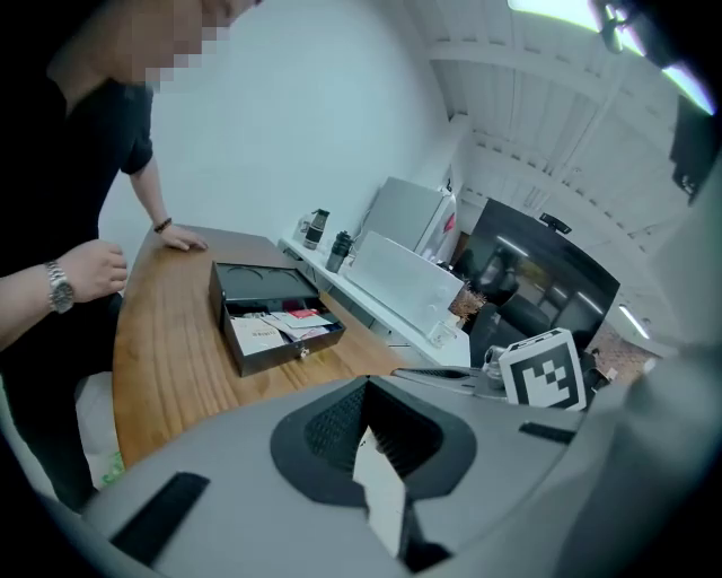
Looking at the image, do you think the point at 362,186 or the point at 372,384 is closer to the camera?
the point at 372,384

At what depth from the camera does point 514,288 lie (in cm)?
97.4

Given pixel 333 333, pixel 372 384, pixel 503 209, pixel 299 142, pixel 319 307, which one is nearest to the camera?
pixel 372 384

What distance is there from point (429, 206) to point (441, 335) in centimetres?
91.1

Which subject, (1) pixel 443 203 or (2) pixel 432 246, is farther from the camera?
(2) pixel 432 246

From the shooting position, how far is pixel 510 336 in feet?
2.690

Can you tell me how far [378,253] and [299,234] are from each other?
1.920 feet

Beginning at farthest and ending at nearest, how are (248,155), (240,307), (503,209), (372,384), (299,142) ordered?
(503,209)
(299,142)
(248,155)
(240,307)
(372,384)

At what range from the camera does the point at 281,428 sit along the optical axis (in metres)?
0.049

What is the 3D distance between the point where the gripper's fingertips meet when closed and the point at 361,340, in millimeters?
387

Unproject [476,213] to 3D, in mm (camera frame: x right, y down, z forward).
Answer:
(2641, -1840, 3411)

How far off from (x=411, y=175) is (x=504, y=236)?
1.095 meters

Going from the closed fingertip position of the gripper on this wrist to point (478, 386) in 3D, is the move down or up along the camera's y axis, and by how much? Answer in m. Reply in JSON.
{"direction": "down", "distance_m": 0.033}

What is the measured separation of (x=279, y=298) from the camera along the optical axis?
350 mm

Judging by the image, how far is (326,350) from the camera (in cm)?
38.3

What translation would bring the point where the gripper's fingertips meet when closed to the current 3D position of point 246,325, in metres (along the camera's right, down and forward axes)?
(-0.224, 0.008, 0.166)

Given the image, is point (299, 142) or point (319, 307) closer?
point (319, 307)

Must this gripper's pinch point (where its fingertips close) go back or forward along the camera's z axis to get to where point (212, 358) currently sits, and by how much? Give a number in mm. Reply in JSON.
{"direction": "forward", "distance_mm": 108}

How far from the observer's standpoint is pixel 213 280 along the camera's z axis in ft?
0.968

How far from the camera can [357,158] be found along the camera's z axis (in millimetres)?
1007

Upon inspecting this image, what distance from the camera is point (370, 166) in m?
1.124

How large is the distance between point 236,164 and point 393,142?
1.164m

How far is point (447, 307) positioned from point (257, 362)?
588 mm

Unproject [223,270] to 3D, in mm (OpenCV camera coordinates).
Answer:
(-311, -48, 317)

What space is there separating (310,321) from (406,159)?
5.567 ft

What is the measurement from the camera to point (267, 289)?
35.2cm

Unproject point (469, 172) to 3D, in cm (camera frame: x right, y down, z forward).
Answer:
(189.3, -215.4, 241.9)
